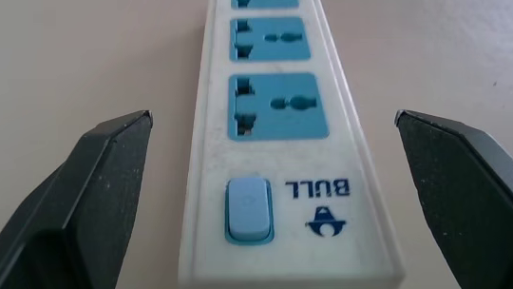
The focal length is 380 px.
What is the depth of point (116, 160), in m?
0.075
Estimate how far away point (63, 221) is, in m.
0.059
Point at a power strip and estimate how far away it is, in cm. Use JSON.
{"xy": [288, 227], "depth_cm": 9.8}
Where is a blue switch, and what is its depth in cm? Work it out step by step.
Location: (248, 194)
Endpoints: (226, 210), (271, 210)
Apparent size = 271 - 226 = 45 px
True size: about 1.2 cm
Distance = focal length * true size / apparent size = 380 * 1.2 / 45 = 10.1 cm
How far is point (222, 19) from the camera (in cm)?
16.6
